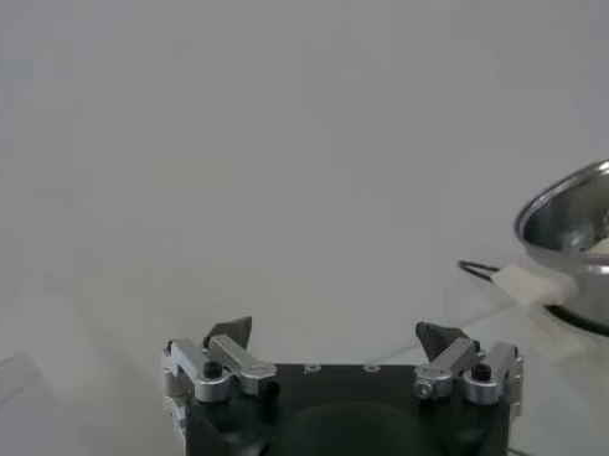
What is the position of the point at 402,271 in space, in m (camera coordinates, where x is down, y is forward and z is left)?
(0.075, 0.691, -0.167)

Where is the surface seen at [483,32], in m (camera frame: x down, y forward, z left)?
(-0.294, 0.606, -0.270)

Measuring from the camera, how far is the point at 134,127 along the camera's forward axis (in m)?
0.653

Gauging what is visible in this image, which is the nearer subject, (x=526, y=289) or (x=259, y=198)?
(x=526, y=289)

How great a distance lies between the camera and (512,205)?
0.662 m

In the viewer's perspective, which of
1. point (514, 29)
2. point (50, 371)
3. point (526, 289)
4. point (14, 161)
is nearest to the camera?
point (526, 289)

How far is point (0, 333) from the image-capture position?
0.734 meters

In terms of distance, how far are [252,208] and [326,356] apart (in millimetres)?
295

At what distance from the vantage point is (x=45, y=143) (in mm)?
663

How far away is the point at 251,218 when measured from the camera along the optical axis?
67.8 centimetres

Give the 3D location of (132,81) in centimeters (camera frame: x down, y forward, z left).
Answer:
(-22.8, 63.8, 26.8)

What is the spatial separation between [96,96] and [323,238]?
16.73 inches

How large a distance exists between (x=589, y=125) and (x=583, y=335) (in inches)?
17.00

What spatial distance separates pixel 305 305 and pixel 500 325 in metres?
0.329

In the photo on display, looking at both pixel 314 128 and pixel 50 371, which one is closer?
pixel 314 128

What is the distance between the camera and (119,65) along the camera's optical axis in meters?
0.634

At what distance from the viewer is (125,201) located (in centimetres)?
67.8

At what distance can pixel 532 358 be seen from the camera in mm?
569

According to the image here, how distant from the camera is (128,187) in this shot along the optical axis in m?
0.673

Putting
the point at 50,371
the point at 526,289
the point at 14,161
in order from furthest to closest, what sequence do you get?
1. the point at 50,371
2. the point at 14,161
3. the point at 526,289

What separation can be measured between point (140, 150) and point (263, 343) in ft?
1.267

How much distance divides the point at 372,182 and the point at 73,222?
50.2 cm

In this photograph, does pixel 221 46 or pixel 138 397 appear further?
pixel 138 397
